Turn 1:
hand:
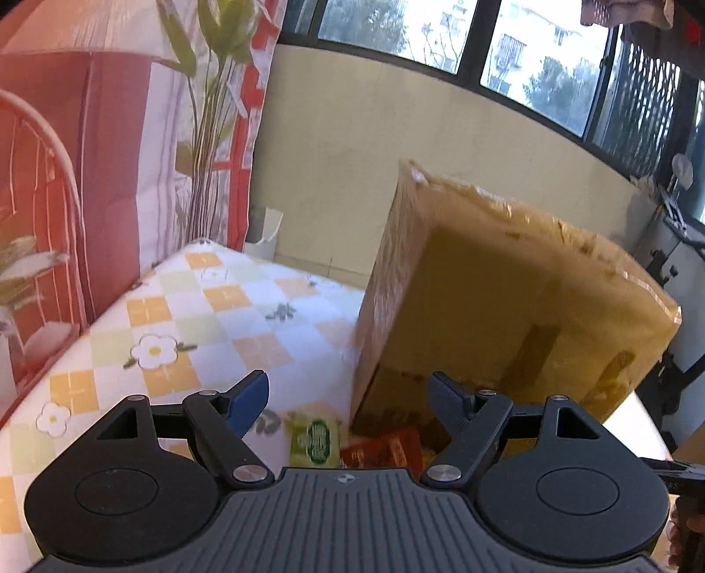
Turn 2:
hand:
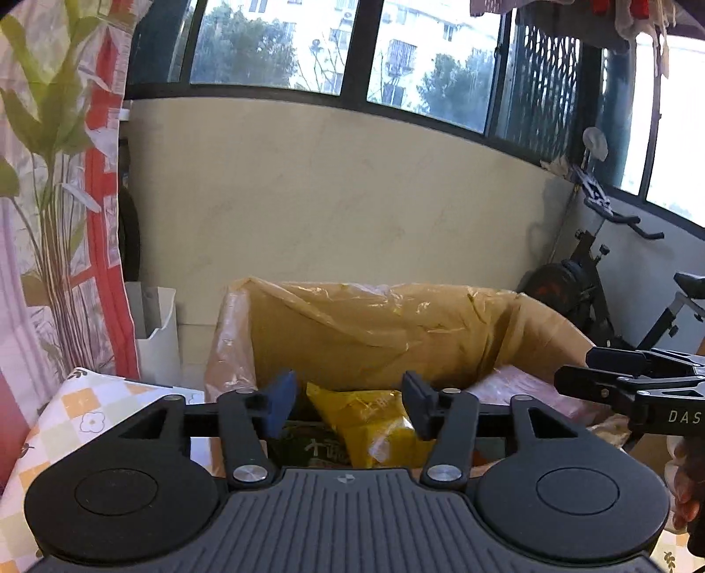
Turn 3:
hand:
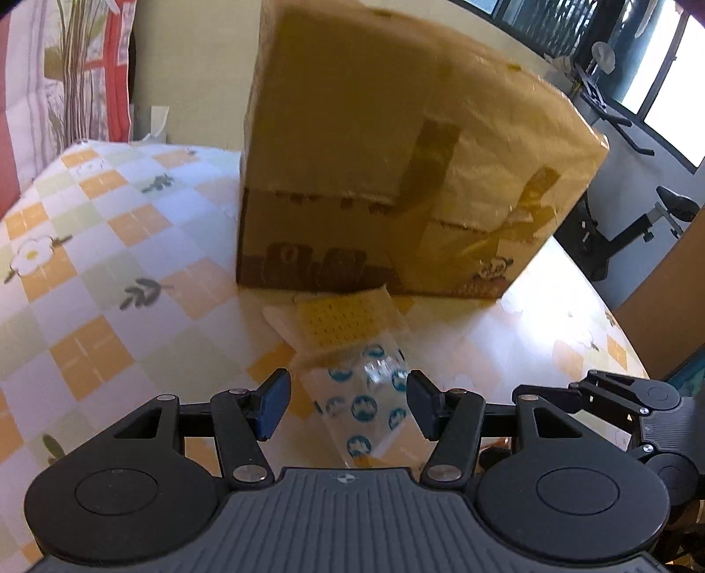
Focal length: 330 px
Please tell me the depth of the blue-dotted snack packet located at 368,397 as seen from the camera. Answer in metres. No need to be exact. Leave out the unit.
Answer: 0.19
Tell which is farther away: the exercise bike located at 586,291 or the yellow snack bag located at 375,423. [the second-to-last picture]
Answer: exercise bike
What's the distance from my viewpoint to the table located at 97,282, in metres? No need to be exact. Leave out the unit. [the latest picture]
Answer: 0.22
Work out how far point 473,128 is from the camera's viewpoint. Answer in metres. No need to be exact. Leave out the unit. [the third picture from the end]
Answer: 1.18
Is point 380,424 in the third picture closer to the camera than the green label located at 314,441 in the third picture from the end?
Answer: yes
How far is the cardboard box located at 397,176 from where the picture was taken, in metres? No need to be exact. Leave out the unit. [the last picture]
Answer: 0.20
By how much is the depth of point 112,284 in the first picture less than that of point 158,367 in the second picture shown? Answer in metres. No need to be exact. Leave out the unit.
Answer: 0.40
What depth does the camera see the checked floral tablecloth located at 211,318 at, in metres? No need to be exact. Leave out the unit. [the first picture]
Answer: 0.38
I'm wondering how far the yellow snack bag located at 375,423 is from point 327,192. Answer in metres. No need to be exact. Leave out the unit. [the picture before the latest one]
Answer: 1.13
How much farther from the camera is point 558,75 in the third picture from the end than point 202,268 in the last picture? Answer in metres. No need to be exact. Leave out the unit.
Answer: 0.83
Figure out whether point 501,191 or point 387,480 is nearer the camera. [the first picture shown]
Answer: point 387,480
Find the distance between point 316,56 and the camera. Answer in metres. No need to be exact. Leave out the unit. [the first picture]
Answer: 1.05
